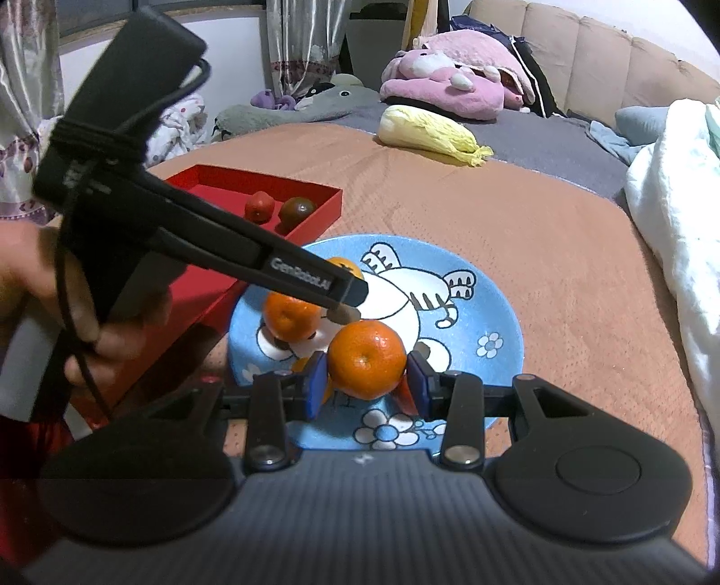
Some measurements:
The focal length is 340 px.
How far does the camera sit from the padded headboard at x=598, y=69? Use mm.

~1146 millimetres.

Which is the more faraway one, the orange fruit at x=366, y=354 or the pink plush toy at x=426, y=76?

The pink plush toy.

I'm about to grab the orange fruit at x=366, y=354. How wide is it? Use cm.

~3.3 centimetres.

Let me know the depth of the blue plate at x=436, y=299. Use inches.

~10.8 inches.

